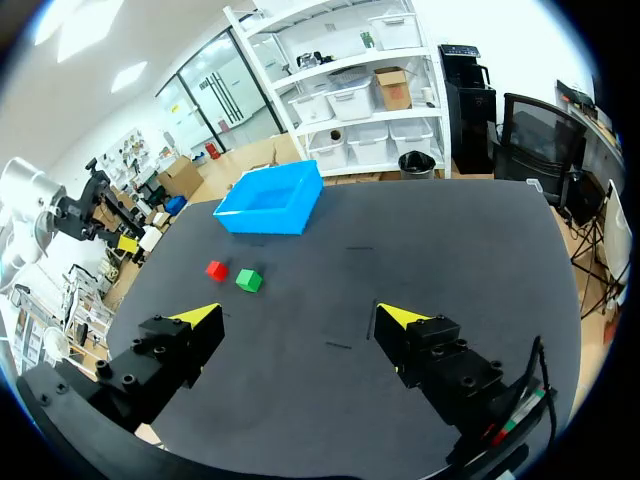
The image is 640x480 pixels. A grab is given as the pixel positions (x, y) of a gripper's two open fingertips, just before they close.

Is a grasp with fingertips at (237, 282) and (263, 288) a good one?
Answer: Yes

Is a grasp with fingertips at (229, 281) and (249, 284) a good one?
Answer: No

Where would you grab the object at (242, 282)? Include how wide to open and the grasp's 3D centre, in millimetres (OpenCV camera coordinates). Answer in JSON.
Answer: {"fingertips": [[244, 299], [257, 267]], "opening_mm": 68, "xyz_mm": [-103, 90, 368]}

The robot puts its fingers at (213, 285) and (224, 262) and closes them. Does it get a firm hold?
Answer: Yes

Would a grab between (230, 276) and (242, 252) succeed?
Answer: No

